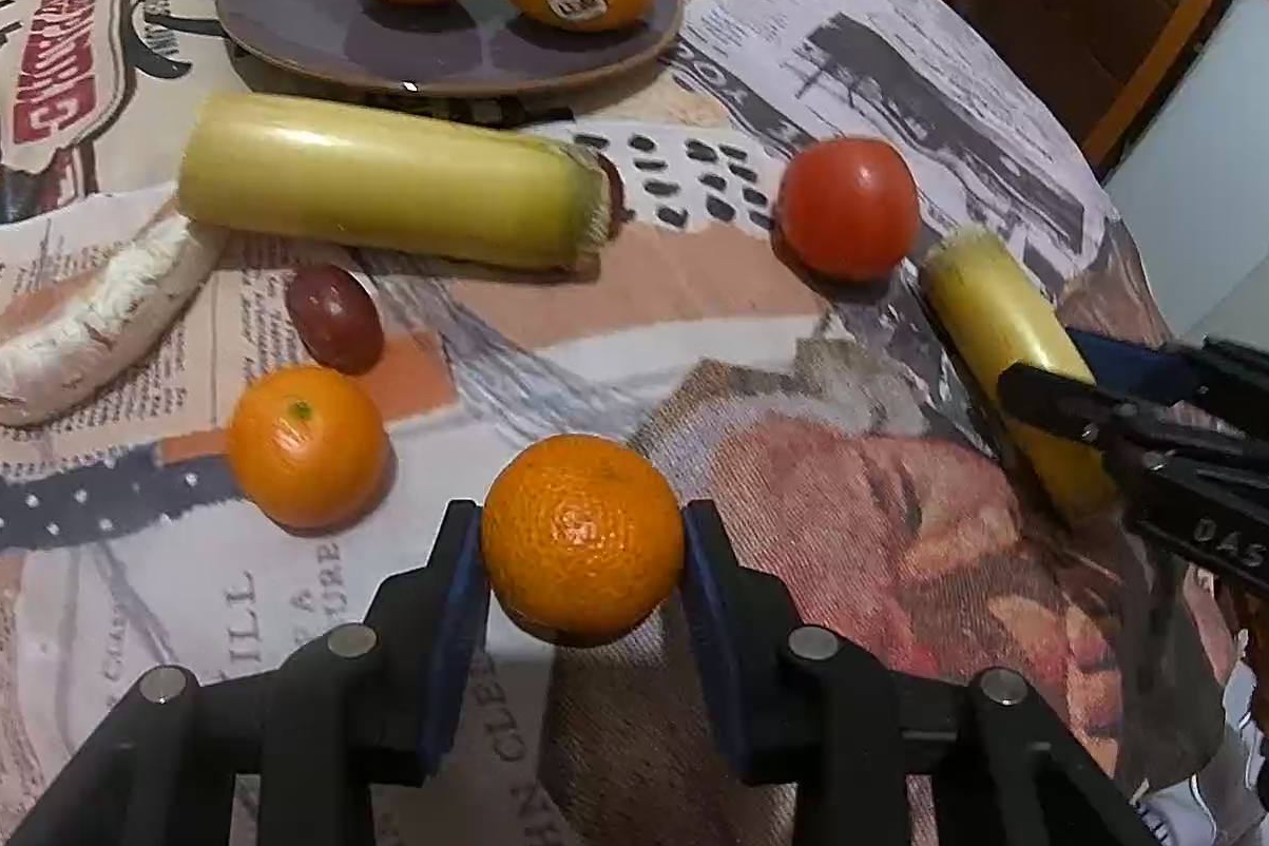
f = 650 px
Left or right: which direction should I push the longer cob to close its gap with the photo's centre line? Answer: right
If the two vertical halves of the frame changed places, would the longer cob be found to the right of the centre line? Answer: yes
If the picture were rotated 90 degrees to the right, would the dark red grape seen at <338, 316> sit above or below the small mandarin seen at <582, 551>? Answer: above
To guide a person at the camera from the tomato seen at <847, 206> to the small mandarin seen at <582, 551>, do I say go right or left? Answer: left
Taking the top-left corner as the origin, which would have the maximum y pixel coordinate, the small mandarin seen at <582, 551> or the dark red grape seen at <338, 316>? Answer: the small mandarin
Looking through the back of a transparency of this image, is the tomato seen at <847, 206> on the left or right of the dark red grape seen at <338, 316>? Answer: left
